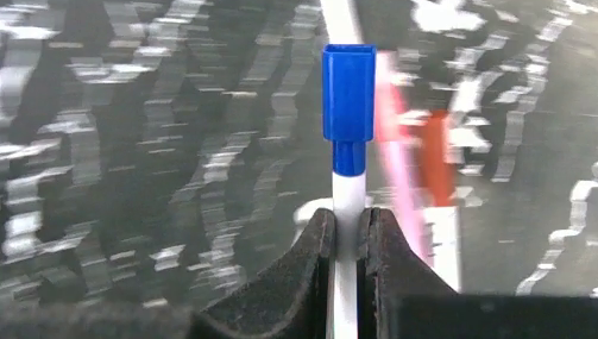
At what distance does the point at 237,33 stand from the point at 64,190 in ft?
0.479

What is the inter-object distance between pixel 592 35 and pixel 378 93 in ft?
0.294

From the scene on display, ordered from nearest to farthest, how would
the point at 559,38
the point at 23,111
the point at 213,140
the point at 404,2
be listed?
1. the point at 559,38
2. the point at 404,2
3. the point at 213,140
4. the point at 23,111

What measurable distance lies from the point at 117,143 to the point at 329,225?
0.199 metres

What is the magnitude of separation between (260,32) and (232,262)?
0.397 ft

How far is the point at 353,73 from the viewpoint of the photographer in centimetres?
12.2

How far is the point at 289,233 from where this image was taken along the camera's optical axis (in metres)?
0.266

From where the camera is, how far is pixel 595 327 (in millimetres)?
31

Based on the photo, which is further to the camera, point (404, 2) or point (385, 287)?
point (404, 2)

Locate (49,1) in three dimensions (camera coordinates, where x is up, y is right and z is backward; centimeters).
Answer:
(8.7, -12.7, -28.6)

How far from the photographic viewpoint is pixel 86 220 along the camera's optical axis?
318mm

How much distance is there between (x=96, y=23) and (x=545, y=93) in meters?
0.221

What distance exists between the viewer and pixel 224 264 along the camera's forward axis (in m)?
0.287

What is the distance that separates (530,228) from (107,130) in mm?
222

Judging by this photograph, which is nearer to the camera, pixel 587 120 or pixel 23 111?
pixel 587 120

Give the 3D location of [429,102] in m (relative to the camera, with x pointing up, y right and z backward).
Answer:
(0.029, 0.057, -0.219)

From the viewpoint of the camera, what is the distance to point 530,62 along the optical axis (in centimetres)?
19.7

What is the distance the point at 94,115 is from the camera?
0.295m

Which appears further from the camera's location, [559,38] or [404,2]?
[404,2]

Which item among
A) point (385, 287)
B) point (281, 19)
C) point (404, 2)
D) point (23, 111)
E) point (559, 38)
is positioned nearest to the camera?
point (385, 287)

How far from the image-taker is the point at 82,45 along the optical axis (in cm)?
28.5

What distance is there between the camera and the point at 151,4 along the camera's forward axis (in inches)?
10.32

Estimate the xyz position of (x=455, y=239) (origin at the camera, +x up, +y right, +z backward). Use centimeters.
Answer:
(-3.2, 7.2, -22.9)
